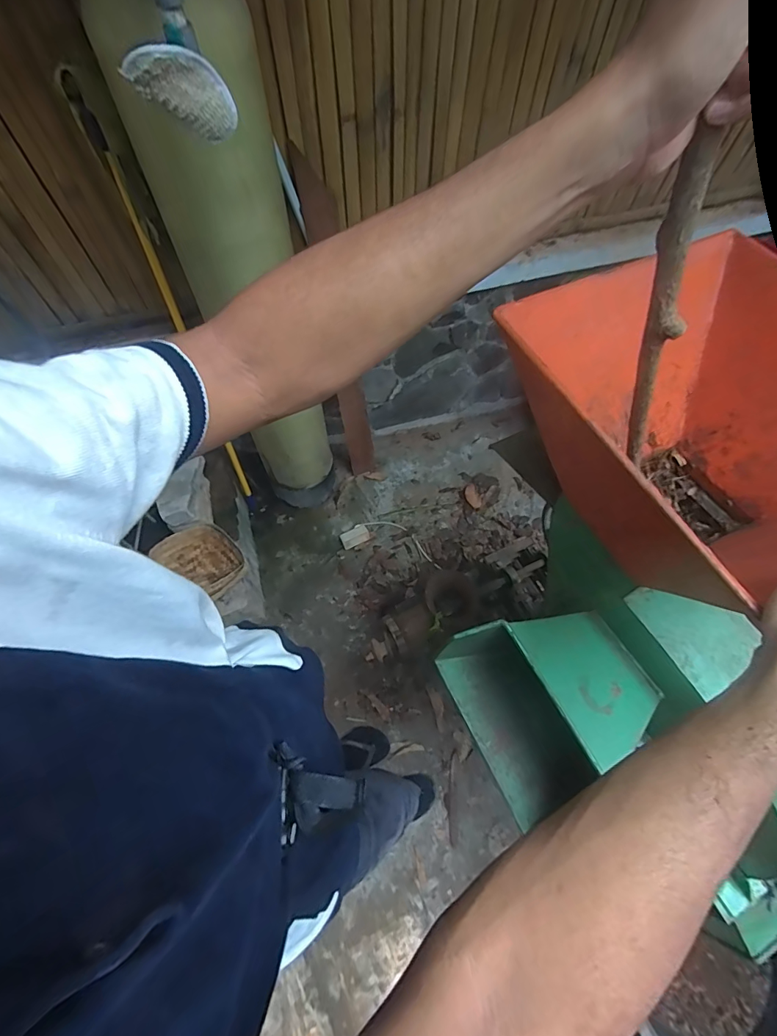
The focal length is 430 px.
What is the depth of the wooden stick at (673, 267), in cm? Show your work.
Edge pixels: (703, 120), (633, 464)
Actual span ≈ 30.4 cm
Apparent span = √((703 - 633)² + (464 - 120)²) = 351 px
Depth = focal length × actual span / apparent span = 430 × 30.4 / 351 = 37.2 cm
